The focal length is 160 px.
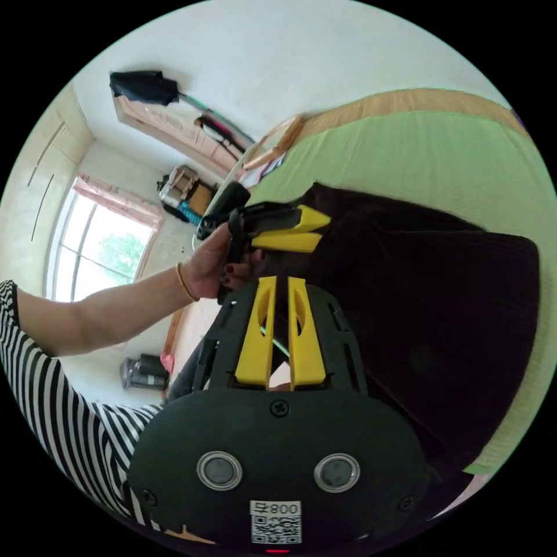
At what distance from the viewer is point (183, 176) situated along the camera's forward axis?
2637 millimetres

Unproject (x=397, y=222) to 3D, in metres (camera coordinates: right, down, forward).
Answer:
(0.241, -0.129, 0.279)

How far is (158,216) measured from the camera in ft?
11.074

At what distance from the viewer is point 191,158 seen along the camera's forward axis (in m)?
2.302

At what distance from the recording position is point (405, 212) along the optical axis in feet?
0.871

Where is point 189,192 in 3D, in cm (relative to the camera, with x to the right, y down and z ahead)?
(-201.0, -197.4, 291.1)

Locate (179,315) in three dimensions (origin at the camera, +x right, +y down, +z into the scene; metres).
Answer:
(-3.152, 0.970, 4.426)

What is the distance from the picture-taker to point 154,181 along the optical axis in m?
2.956

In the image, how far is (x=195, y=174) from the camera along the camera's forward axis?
2757mm

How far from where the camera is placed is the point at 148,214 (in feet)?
10.573

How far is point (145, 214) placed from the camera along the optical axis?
3183mm

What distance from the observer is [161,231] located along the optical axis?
3.552 m
